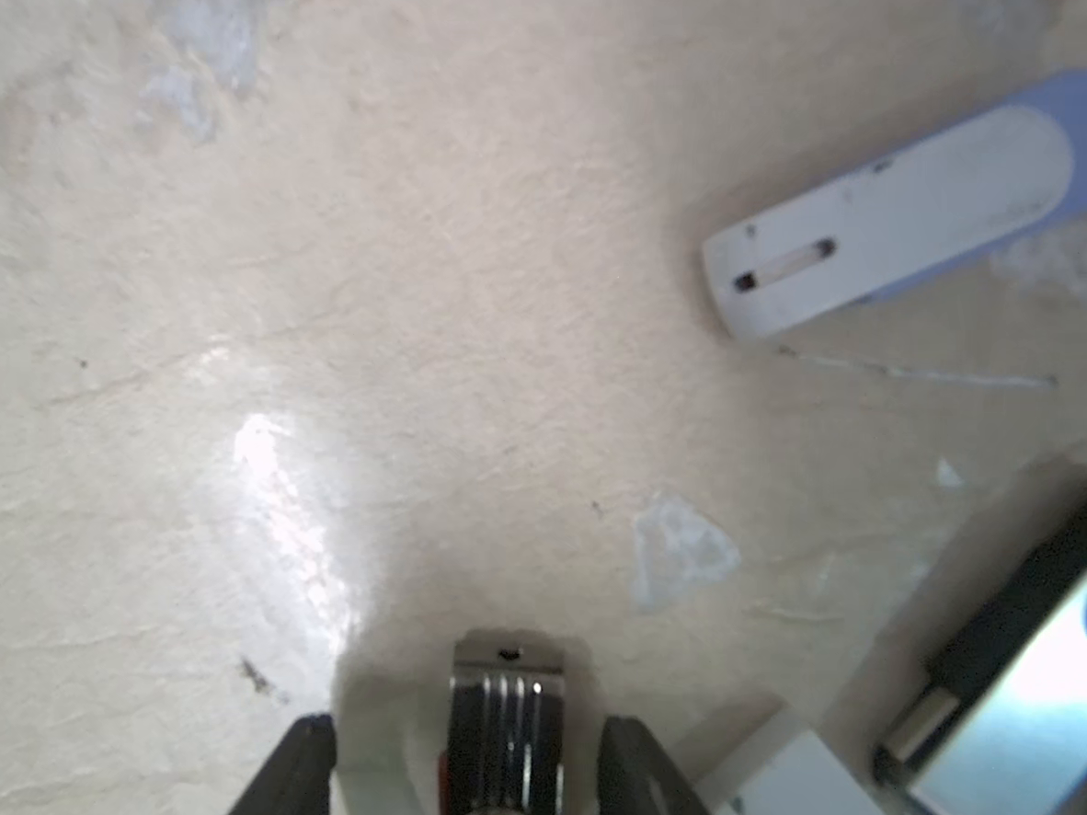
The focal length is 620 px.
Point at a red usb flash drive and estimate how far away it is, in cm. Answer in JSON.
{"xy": [508, 804], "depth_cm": 9.1}
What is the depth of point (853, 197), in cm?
8.8
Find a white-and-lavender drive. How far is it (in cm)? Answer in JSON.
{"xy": [932, 202], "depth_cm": 8.7}
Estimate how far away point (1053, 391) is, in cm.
9.5
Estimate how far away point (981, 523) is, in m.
0.096
